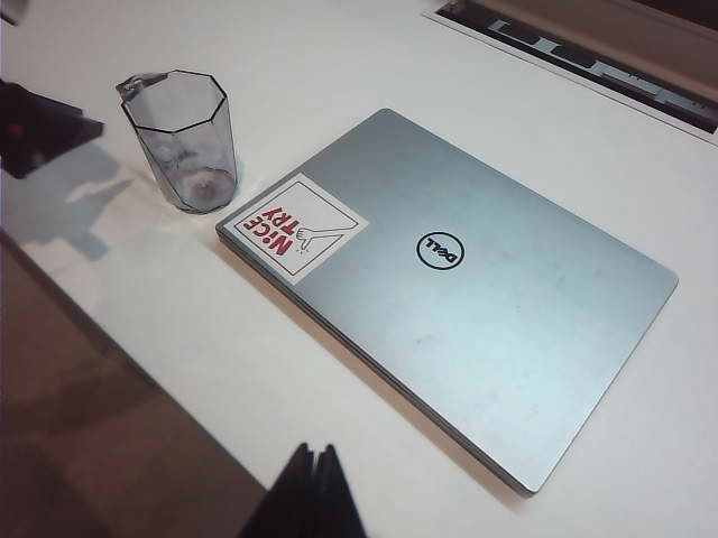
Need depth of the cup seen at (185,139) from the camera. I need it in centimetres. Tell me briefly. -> Its depth is about 39.8 centimetres.
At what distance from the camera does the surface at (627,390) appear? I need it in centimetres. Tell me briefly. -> I'd estimate 38.1 centimetres.
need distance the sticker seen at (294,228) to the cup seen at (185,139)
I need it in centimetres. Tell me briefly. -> I'd say 11.1 centimetres.
